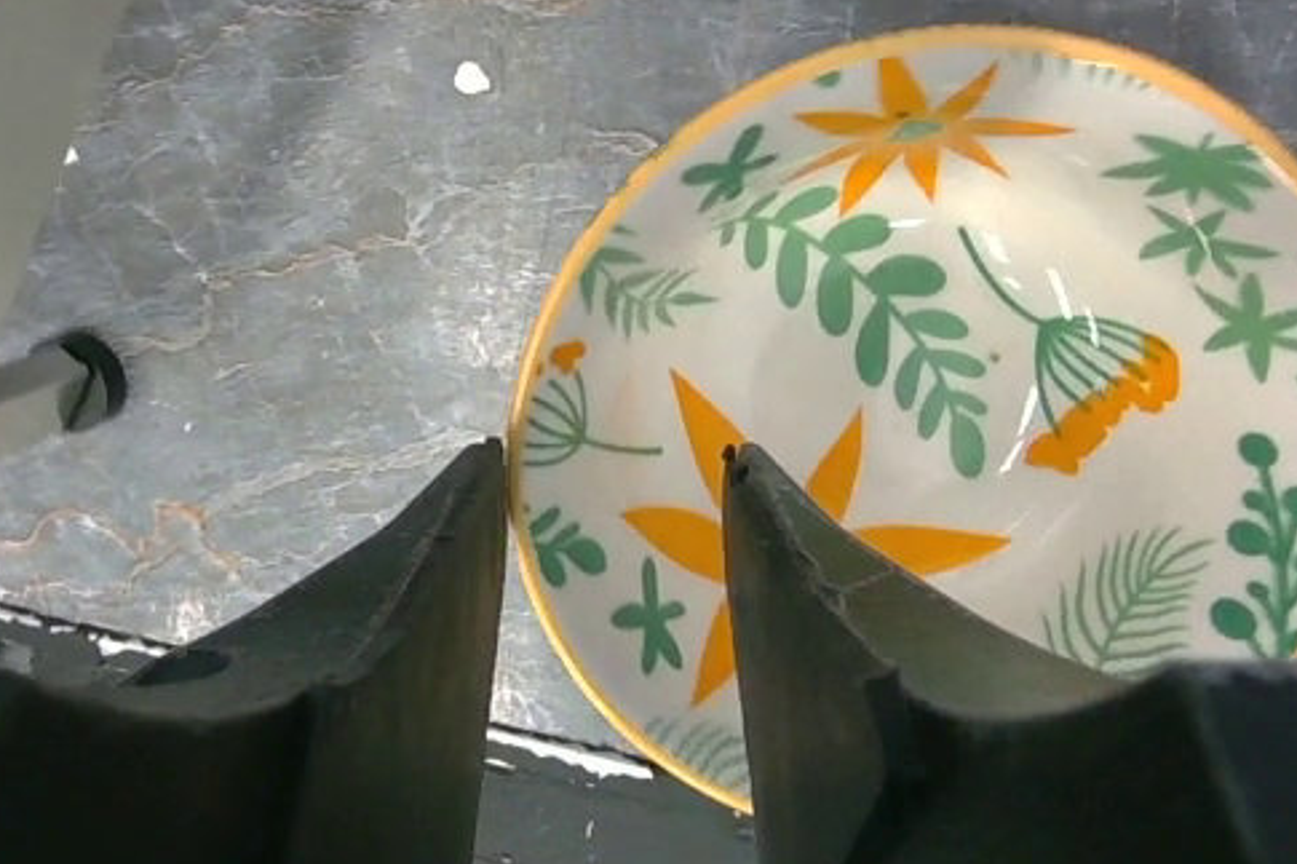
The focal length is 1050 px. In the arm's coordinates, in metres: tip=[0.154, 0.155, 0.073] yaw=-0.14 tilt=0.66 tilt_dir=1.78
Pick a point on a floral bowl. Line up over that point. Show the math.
Floral bowl: pixel (1014, 290)
Spot straight below the gripper: (655, 418)
Gap right in the image ≈ 0.057 m
Gap up in the image ≈ 0.021 m
Image right, in the arm's axes = (cos(yaw), sin(yaw)) = (cos(-0.14), sin(-0.14)) = (0.990, -0.140)
Image up, in the arm's axes = (-sin(yaw), cos(yaw)) = (0.140, 0.990)
Move = gap right × image right + gap up × image up = 0.057 × (0.990, -0.140) + 0.021 × (0.140, 0.990) = (0.059, 0.013) m
New position = tip + move = (0.154, 0.155) + (0.059, 0.013) = (0.213, 0.168) m
Length of the move = √(0.059² + 0.013²) = 0.060 m
Already lined up (within 0.02 m)? 0.060 ≥ 0.02, so no
